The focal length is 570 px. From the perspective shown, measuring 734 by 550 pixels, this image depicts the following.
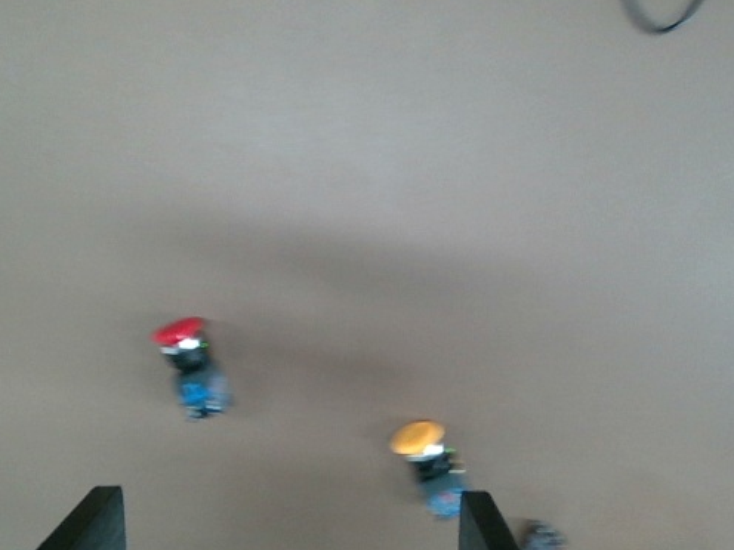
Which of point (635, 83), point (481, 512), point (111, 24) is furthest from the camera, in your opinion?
point (635, 83)

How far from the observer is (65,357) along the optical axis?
470 mm

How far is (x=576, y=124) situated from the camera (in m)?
0.46

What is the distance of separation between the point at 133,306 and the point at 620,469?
448mm

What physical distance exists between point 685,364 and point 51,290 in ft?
1.78

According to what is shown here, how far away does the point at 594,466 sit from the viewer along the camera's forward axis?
0.51 meters

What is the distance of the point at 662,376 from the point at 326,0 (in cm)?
41.5

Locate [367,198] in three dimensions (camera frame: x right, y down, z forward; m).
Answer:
(0.000, -0.061, 0.464)

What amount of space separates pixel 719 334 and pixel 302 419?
0.36m

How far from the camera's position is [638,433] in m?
0.51

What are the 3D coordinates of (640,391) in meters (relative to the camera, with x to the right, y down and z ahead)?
(0.236, 0.101, 0.503)

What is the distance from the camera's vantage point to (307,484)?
501 millimetres

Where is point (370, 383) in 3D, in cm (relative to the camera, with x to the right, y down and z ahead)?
(0.3, 9.3, 48.9)

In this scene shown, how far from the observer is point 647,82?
1.516 ft

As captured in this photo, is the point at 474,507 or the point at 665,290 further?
the point at 665,290

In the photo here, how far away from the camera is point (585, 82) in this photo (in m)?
0.46

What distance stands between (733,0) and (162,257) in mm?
487

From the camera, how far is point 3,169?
443 mm

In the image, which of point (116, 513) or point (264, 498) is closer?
point (116, 513)

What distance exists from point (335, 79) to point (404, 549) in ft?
1.35

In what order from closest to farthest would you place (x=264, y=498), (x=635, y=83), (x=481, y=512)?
1. (x=481, y=512)
2. (x=635, y=83)
3. (x=264, y=498)

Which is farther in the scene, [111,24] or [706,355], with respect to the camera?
[706,355]

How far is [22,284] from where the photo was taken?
459mm
